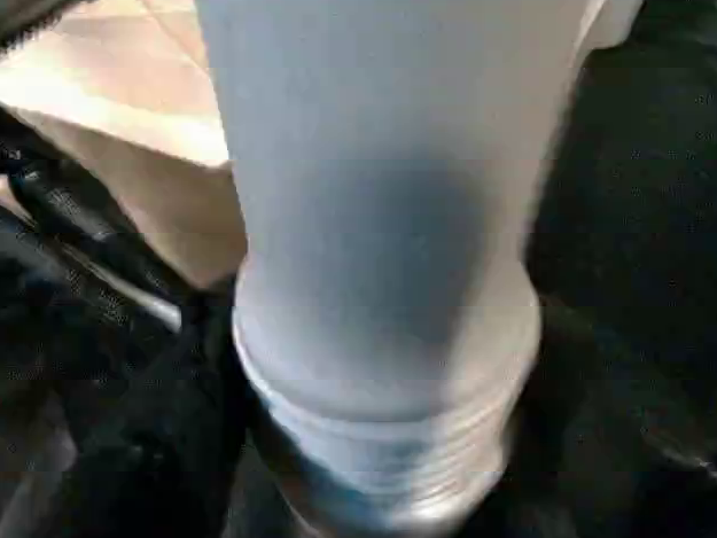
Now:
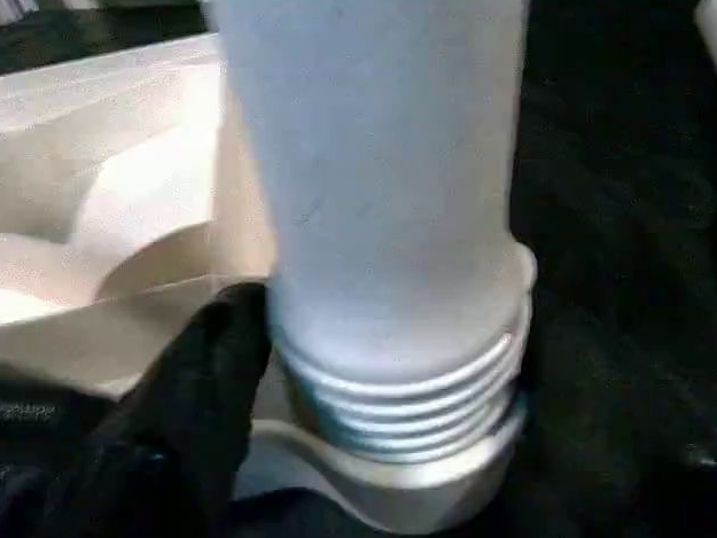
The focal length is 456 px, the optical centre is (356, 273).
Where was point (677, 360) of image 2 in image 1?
out of view
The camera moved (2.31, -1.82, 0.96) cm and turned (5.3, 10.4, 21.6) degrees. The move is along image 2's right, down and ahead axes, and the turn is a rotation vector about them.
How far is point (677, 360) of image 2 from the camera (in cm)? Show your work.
Match in image 1: out of view, so can't triangulate
Estimated depth ~ 15.6 cm
